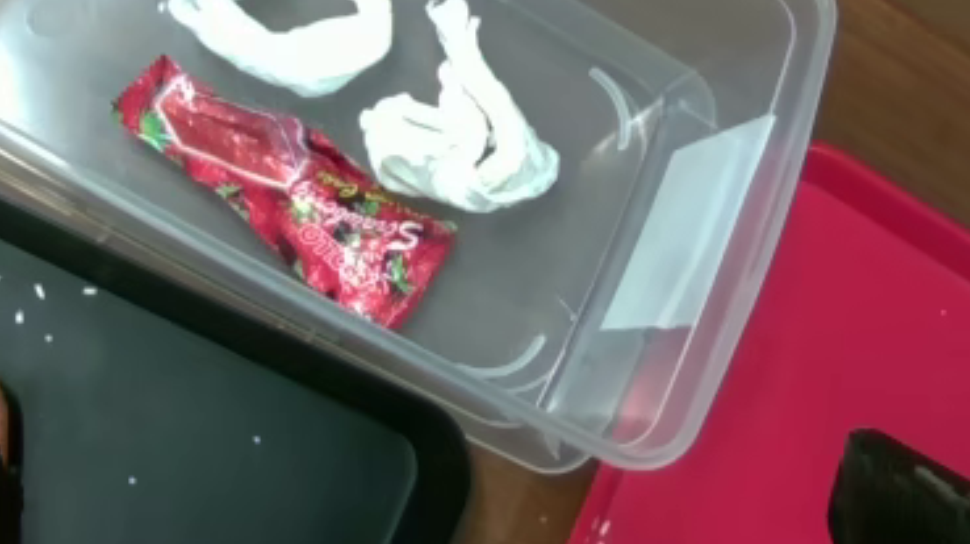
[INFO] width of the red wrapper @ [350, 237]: 4 cm
